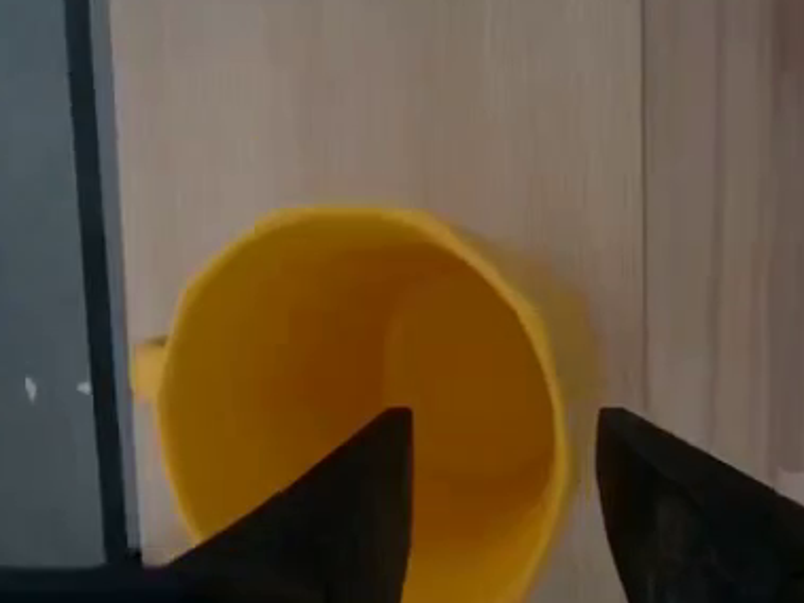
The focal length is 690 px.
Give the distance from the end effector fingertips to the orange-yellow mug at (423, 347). roughly 11.4 cm
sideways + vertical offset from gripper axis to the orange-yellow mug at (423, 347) left by 2.0 cm and down by 2.6 cm
